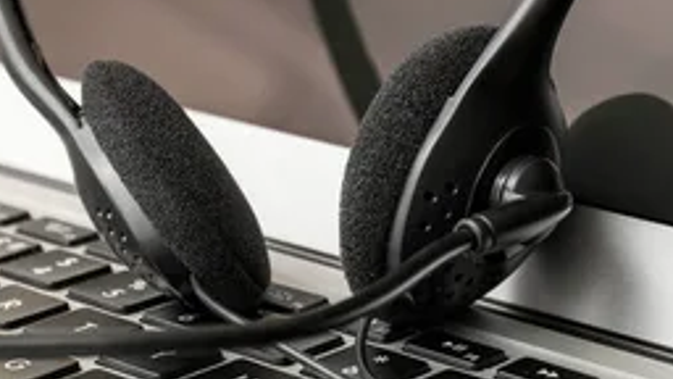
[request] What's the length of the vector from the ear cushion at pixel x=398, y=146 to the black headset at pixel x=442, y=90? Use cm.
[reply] 1.4
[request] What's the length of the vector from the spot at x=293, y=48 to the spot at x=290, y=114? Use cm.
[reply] 1.6
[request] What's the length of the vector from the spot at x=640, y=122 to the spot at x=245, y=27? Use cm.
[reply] 10.9
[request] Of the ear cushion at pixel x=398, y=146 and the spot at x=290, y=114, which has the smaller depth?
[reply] ear cushion at pixel x=398, y=146
